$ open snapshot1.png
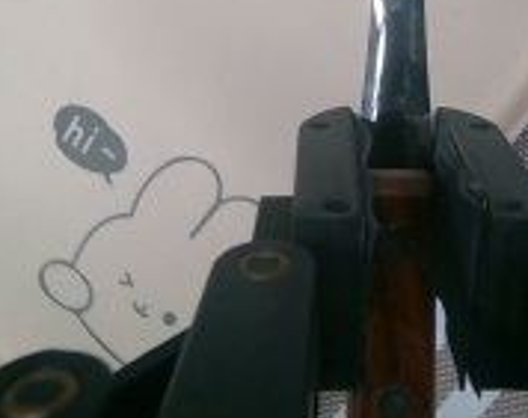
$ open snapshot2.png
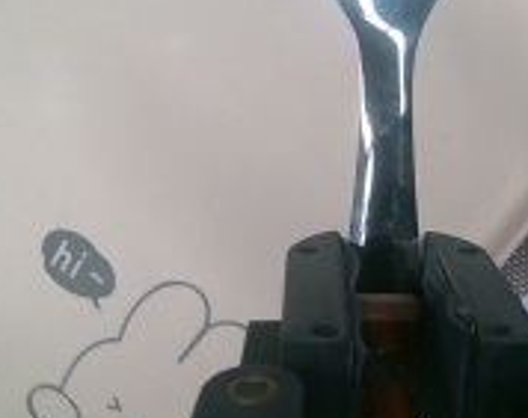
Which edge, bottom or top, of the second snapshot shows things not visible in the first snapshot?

top

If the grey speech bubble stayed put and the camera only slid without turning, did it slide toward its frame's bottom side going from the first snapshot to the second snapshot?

no

